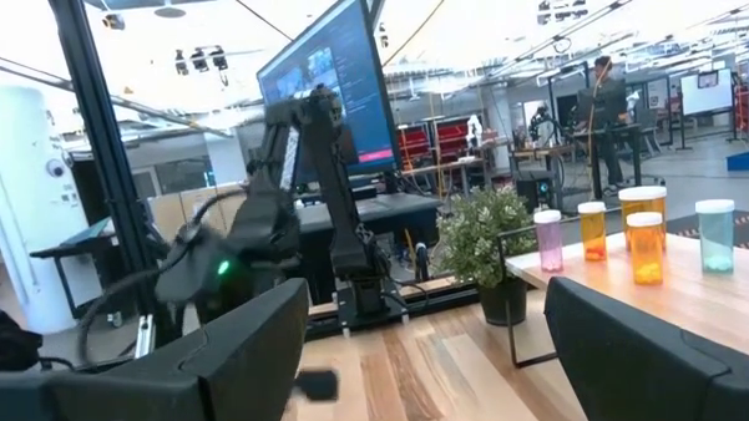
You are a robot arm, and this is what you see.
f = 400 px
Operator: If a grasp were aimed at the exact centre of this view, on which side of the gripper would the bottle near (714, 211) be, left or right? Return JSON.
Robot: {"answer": "right"}
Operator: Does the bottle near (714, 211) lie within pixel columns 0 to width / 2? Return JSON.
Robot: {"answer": "no"}
